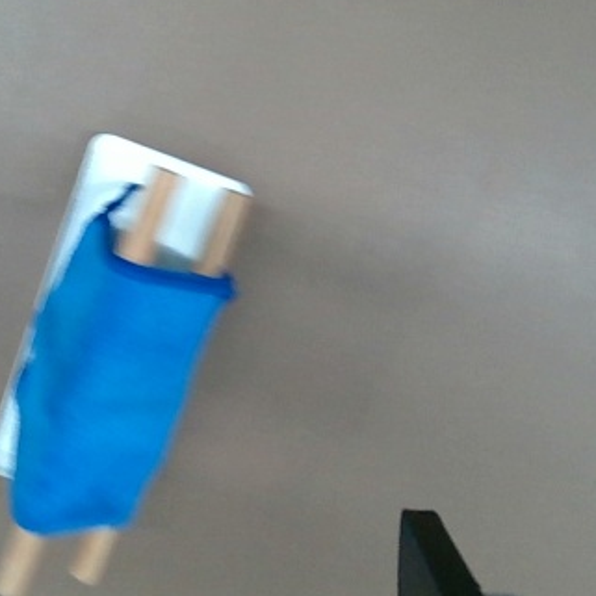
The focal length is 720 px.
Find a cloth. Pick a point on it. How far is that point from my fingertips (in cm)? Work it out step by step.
Where the fingertips would meet: at (187, 552), depth ≈ 16.4 cm
Cloth: at (121, 329), depth ≈ 34.9 cm
Forward = object depth − fingertip depth = 34.9 − 16.4 = 18.5 cm
Right of the fingertips ≈ -4.3 cm
Down from the fingertips ≈ -3.9 cm
Distance = √(forward² + right² + down²) = √(18.5² + (-4.3)² + (-3.9)²) = 19.4 cm
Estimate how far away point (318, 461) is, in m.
0.541
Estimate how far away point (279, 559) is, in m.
0.553
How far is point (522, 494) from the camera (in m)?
0.582
